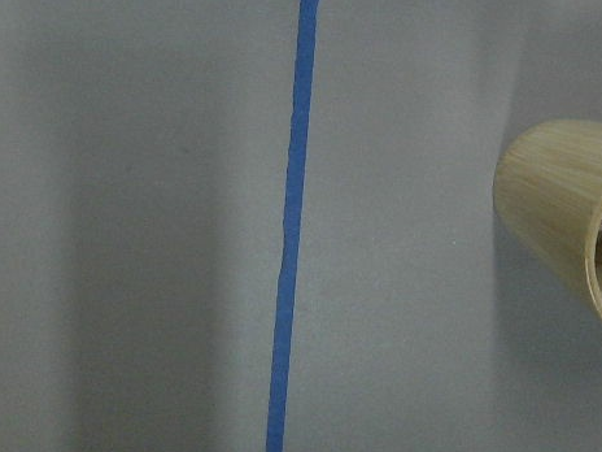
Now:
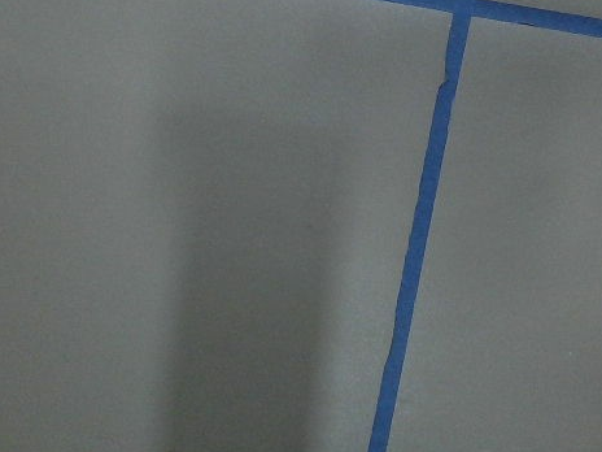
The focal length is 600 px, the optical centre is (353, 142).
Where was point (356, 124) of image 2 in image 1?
[221, 40]
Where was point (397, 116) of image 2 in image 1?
[262, 28]
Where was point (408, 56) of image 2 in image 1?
out of view
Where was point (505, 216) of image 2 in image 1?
[380, 117]
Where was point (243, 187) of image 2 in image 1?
[112, 118]
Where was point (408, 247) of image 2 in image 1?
[288, 159]
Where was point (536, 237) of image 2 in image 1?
[412, 134]
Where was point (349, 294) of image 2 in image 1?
[235, 212]
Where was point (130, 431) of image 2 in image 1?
[31, 376]
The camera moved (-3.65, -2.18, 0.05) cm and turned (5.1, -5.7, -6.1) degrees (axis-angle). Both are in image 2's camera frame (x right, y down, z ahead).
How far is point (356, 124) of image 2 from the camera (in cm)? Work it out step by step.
Match in image 1: (221, 40)
Lens distortion: small
With the camera's turn undone = (221, 40) rotated by (-5.1, 5.7, 6.1) degrees = (292, 85)
Parallax in x = 292 - 356 = -64 px
Pixels from centre = 292 - 353 = -61 px
Depth = (focal length * move right - pixels from centre * move ahead) / parallax = (600 * (-3.65) - (-61) * 0.05) / (-64) = (-2190 - (-3.05)) / (-64) = -2186.95 / (-64) = 34.2 cm
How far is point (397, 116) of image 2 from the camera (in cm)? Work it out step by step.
Match in image 1: (262, 28)
Lens distortion: small
With the camera's turn undone = (262, 28) rotated by (-5.1, 5.7, 6.1) degrees = (333, 78)
Parallax in x = 333 - 397 = -64 px
Pixels from centre = 333 - 353 = -20 px
Depth = (focal length * move right - pixels from centre * move ahead) / parallax = (600 * (-3.65) - (-20) * 0.05) / (-64) = (-2190 - (-1)) / (-64) = -2189 / (-64) = 34.2 cm
